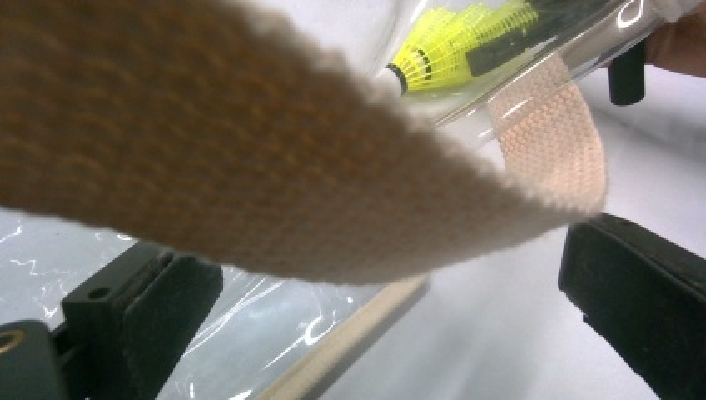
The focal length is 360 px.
Query: Could you tell me how far apart point <80, 250> and point <442, 294> really are in centimeters? Digits only.
Result: 16.2
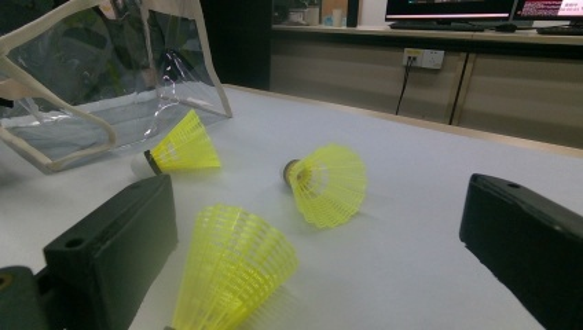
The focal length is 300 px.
Query: Could you tell me how far apart point <333, 173> and point <213, 129> really are in centimeters? Digits only.
Result: 22.6
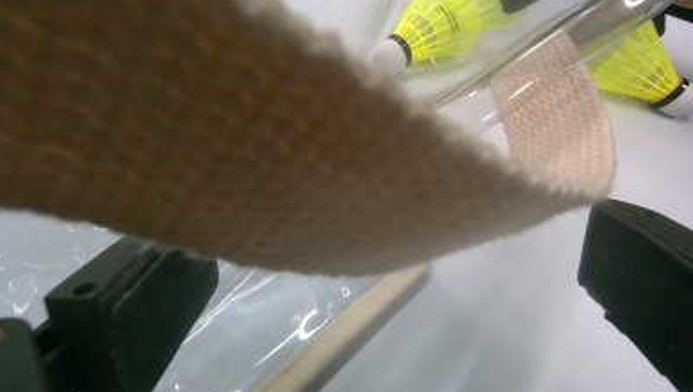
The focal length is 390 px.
Query: Could you tell me how far apart point <113, 236> and point <668, 237> really are in centimeters? Digits only.
Result: 18.2
